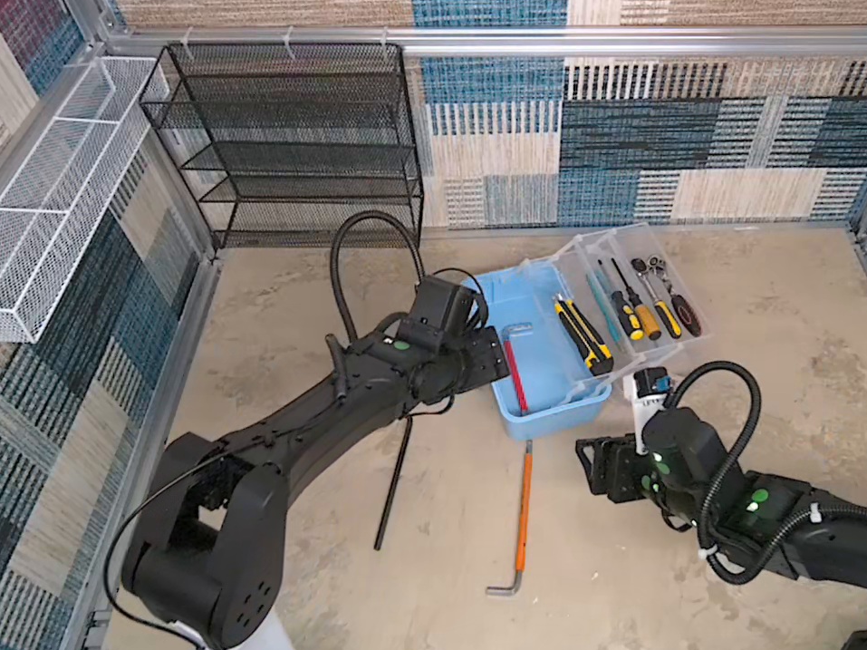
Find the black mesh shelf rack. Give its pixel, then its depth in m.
(279, 144), 1.120 m
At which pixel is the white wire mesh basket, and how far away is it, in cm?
(13, 269), 72.8 cm
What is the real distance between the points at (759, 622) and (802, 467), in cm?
23.0
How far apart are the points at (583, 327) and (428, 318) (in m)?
0.34
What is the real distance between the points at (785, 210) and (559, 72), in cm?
51.6
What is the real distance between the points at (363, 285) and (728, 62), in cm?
67.9
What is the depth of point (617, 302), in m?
0.99
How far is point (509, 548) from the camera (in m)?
0.88
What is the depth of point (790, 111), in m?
1.10
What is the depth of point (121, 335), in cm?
100.9
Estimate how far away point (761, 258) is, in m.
1.21
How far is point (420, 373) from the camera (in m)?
0.66
